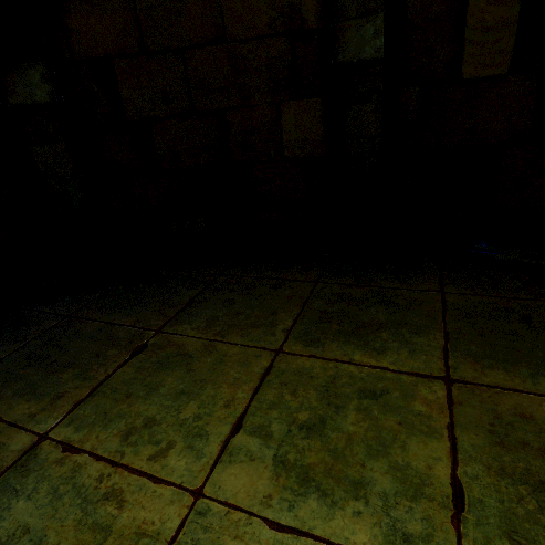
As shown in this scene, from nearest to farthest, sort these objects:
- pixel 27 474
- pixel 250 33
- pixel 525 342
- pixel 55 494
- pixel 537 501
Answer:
pixel 537 501 → pixel 55 494 → pixel 27 474 → pixel 525 342 → pixel 250 33

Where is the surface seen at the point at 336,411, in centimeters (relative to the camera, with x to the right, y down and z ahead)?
(37, 82, 208)

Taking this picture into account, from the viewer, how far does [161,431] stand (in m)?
2.07

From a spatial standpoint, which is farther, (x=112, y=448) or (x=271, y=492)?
(x=112, y=448)

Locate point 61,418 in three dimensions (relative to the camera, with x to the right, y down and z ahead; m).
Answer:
(-1.36, 0.94, 2.24)

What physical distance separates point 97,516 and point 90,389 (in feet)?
3.22

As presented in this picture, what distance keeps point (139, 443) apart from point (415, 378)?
1705 millimetres

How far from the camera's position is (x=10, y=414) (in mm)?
2320

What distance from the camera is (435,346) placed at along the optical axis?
252 centimetres

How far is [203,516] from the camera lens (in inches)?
63.6

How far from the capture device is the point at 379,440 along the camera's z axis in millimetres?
1888

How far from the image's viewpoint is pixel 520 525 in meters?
1.48

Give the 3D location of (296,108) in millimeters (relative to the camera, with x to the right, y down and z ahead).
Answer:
(267, -1843, 4000)

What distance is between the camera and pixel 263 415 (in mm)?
2112

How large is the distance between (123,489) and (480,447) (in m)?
1.80

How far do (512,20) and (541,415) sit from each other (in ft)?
10.2

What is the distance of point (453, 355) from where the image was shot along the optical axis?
2418 mm

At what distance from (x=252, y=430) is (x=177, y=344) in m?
1.10

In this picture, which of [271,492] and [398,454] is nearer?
[271,492]

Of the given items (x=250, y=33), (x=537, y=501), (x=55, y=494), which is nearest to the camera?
(x=537, y=501)

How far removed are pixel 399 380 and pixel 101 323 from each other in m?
2.62

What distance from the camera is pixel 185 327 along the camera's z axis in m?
3.06

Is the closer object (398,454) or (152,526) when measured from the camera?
(152,526)
